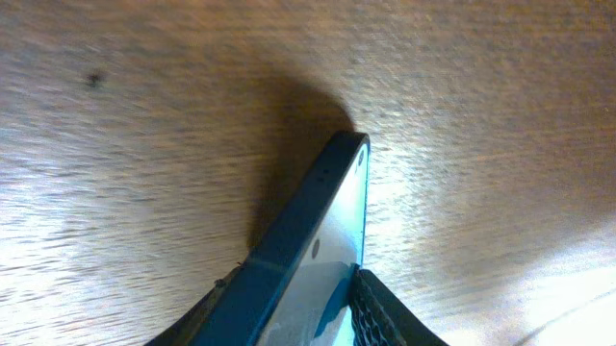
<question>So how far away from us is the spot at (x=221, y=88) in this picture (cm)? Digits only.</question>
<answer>6.9</answer>
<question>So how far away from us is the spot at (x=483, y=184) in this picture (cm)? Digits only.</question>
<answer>10.9</answer>
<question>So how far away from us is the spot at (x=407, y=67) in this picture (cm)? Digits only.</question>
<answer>7.7</answer>
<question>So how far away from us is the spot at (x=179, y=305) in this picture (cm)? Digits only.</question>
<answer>10.6</answer>
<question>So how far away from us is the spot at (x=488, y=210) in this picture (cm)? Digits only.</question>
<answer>11.8</answer>
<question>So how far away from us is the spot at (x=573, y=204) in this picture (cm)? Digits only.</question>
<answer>12.9</answer>
